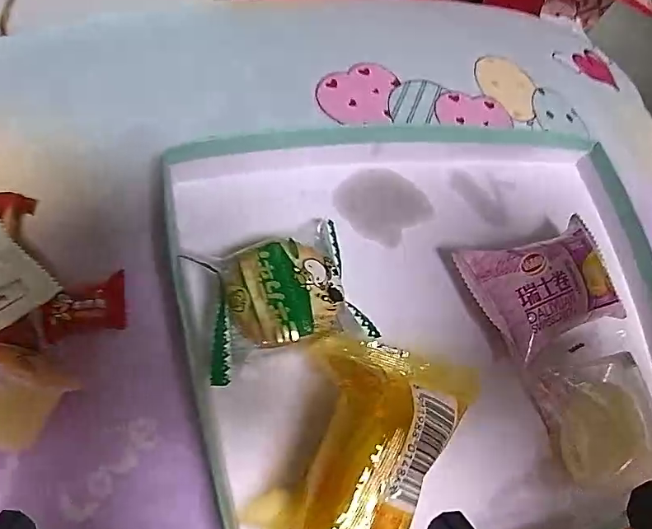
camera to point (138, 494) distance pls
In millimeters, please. Approx. 181 mm
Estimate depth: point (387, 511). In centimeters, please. Approx. 16.5 cm
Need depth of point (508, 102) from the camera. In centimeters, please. Approx. 34.7 cm
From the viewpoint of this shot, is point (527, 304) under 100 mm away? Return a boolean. False
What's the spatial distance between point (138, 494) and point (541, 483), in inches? Approx. 7.9 in
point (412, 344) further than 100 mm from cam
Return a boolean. True
